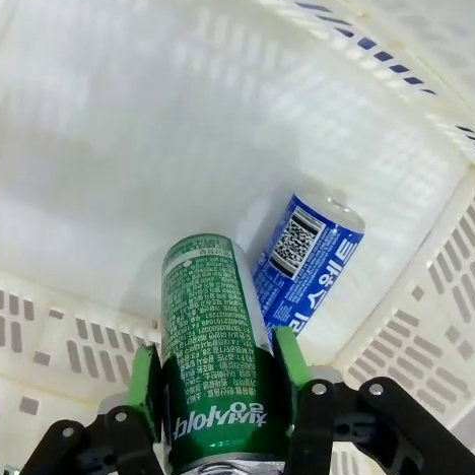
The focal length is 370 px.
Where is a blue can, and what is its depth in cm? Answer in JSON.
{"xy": [309, 259], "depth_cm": 21.3}
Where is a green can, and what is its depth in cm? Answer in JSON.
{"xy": [209, 329], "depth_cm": 14.0}
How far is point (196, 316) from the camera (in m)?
0.148
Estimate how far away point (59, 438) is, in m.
0.091
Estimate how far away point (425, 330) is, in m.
0.248
